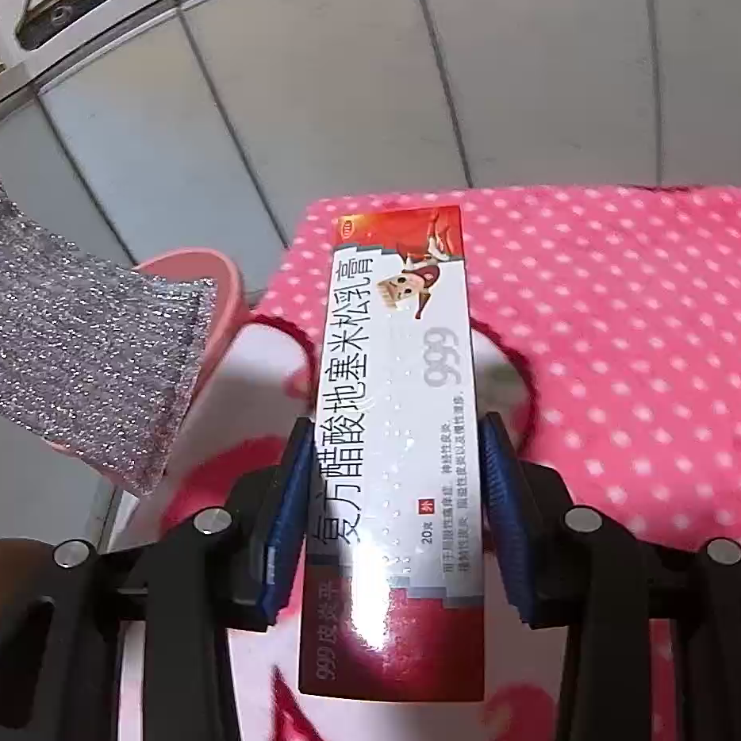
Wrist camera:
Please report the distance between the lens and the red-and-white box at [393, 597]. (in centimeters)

Looks like 8.6 centimeters.

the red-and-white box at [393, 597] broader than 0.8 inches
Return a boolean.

true

